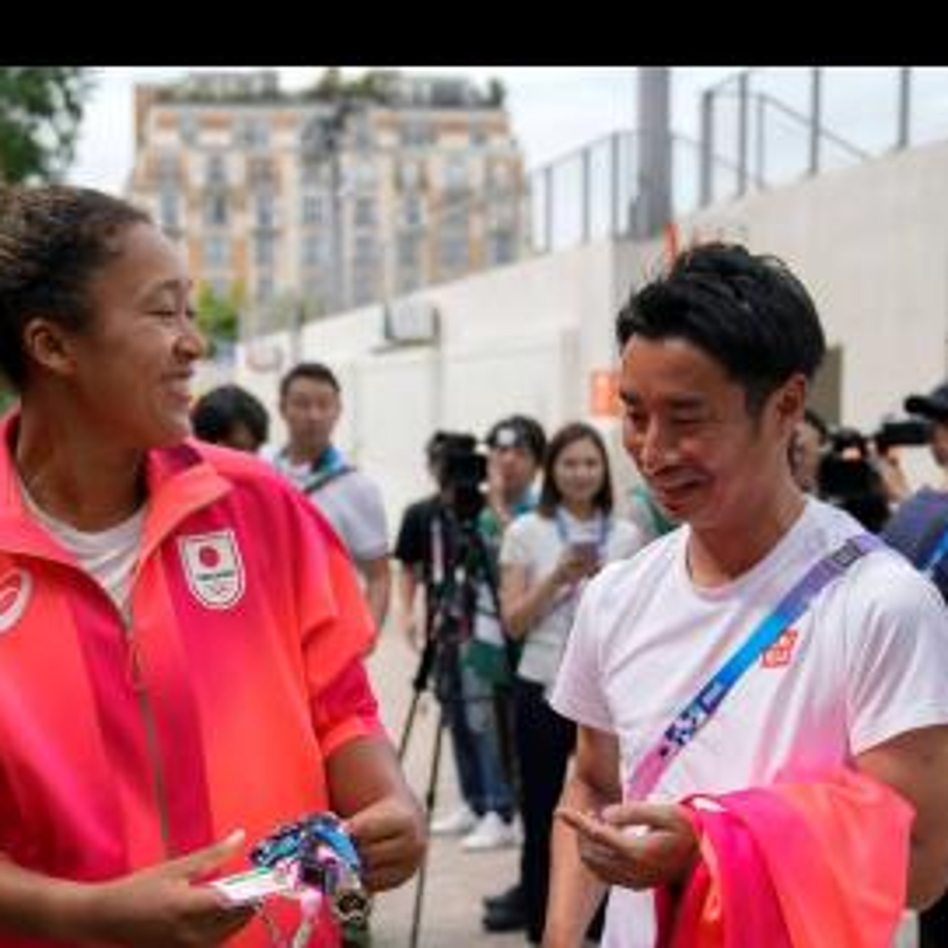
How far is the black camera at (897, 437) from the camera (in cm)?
621.1
